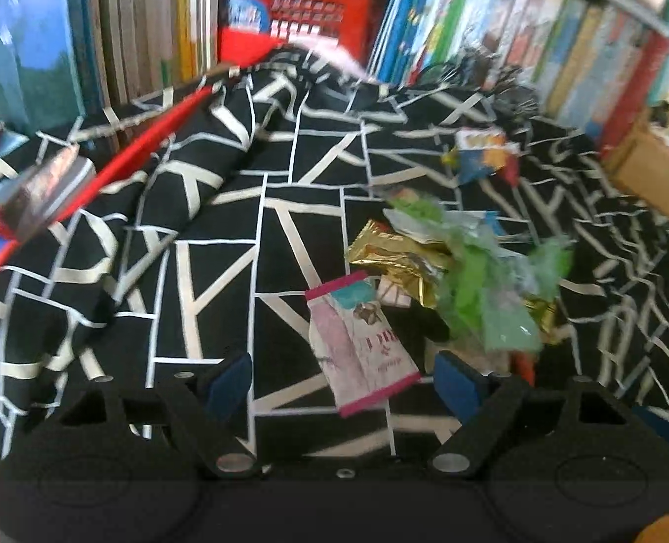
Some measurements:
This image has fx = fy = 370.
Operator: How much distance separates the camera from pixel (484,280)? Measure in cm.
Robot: 20.7 cm
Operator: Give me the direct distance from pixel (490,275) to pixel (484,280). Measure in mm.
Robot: 6 mm
